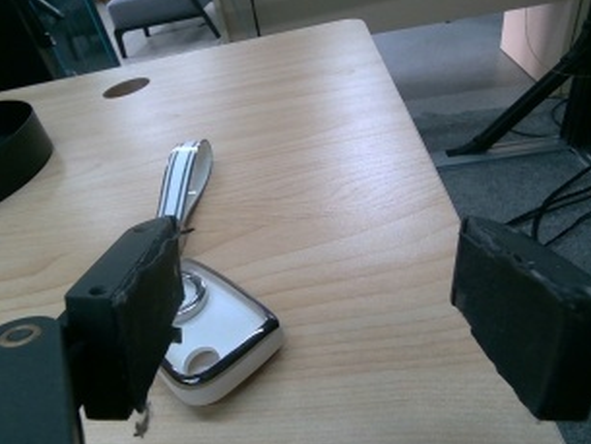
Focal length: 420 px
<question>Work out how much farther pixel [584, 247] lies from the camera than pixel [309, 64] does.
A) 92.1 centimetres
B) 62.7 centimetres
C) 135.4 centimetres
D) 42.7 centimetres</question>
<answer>B) 62.7 centimetres</answer>
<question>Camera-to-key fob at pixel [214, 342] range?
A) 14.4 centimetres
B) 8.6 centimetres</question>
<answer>A) 14.4 centimetres</answer>
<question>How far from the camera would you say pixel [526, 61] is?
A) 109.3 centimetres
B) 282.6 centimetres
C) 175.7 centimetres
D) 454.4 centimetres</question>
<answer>C) 175.7 centimetres</answer>
